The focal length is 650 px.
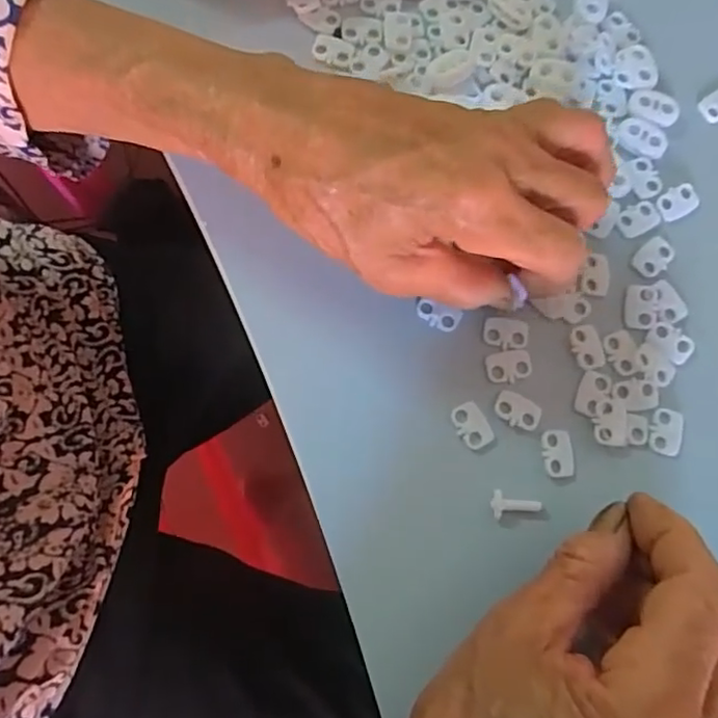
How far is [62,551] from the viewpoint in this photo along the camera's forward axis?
1.014 feet

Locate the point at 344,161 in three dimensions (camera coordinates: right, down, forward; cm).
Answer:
(-0.5, -6.1, 20.0)

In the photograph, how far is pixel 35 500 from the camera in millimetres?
315

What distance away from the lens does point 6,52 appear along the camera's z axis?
23.0cm

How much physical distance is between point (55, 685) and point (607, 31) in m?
0.423

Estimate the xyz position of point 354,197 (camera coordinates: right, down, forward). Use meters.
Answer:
(-0.001, -0.051, 0.206)

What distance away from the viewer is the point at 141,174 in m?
1.012

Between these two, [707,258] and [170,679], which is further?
[170,679]

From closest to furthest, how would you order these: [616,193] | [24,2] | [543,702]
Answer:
1. [543,702]
2. [24,2]
3. [616,193]

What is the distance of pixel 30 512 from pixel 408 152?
24.9 cm

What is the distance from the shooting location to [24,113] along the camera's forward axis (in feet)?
0.814

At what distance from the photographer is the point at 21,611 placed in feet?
0.908

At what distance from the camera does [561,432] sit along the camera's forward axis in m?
0.257

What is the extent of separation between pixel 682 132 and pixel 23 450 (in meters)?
0.346

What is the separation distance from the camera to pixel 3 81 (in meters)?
0.237

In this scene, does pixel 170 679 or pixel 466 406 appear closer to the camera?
pixel 466 406

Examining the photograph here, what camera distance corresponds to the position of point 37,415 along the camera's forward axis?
1.111 feet

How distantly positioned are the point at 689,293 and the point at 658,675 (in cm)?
15.9

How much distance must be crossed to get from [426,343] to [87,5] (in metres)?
0.183

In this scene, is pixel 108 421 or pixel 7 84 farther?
pixel 108 421

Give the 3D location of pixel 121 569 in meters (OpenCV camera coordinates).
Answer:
(-0.152, 0.135, 0.413)

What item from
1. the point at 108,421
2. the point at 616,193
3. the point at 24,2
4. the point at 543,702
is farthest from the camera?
the point at 108,421

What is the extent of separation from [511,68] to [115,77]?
0.166m
